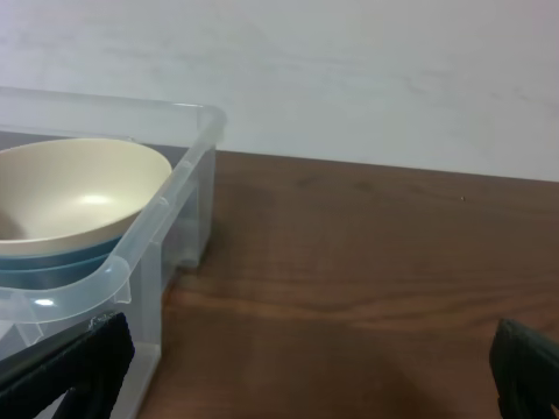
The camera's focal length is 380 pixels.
how far the small white bowl at x=50, y=197 from gripper fingers
Round it.
=> 35 centimeters
